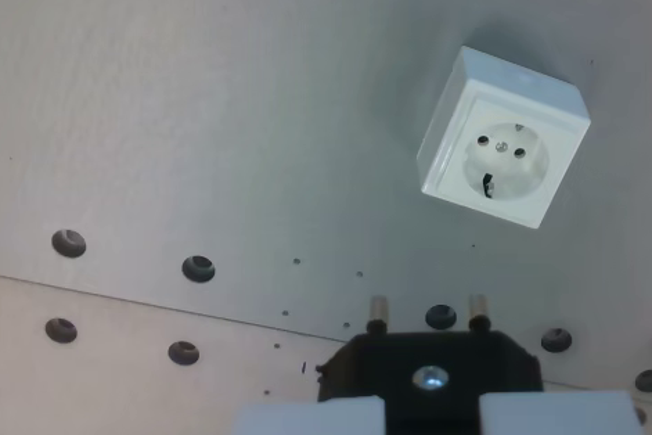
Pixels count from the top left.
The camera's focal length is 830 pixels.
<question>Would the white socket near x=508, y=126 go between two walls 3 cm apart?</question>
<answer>no</answer>
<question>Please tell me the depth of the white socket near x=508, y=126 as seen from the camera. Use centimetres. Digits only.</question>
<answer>39.0</answer>
